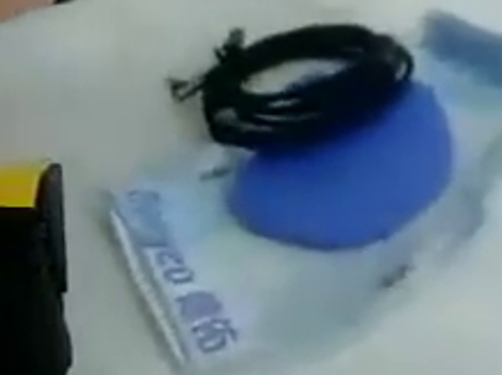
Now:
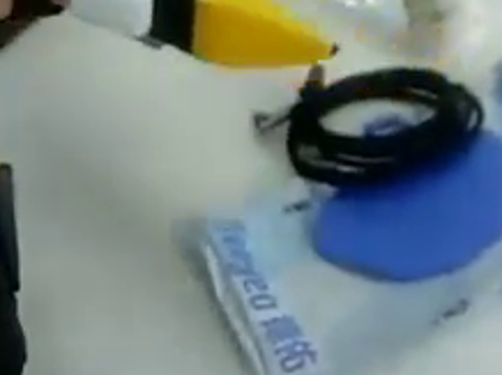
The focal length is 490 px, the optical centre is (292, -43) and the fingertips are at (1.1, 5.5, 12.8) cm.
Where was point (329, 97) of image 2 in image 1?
[248, 60]
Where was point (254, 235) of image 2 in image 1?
[169, 205]
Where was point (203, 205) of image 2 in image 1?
[115, 176]
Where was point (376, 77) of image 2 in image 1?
[297, 35]
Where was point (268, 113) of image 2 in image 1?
[185, 80]
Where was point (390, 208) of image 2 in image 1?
[315, 169]
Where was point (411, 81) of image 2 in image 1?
[334, 38]
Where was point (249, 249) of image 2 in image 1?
[165, 220]
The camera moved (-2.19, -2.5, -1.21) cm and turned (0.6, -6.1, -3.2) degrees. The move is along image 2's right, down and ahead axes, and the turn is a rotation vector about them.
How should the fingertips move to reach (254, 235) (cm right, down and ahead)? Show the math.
Match in image 1: (169, 205)
Lens distortion: too large to triangulate
Estimated depth ≈ 21.0 cm
Right of the camera ≈ -1.9 cm
Down from the camera ≈ 13.5 cm
Offset = (right, down, depth) - fingertips = (-1.9, 13.5, 21.0) - (1.1, 5.5, 12.8) = (-3.0, 8.0, 8.2) cm
Between the fingers? no
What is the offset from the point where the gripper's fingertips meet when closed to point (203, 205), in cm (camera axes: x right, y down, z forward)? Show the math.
Match in image 1: (115, 176)
Lens distortion: too large to triangulate
Estimated depth ≈ 24.1 cm
Right of the camera ≈ -4.9 cm
Down from the camera ≈ 13.6 cm
Offset = (right, down, depth) - fingertips = (-4.9, 13.6, 24.1) - (1.1, 5.5, 12.8) = (-6.0, 8.1, 11.3) cm
Between the fingers? no
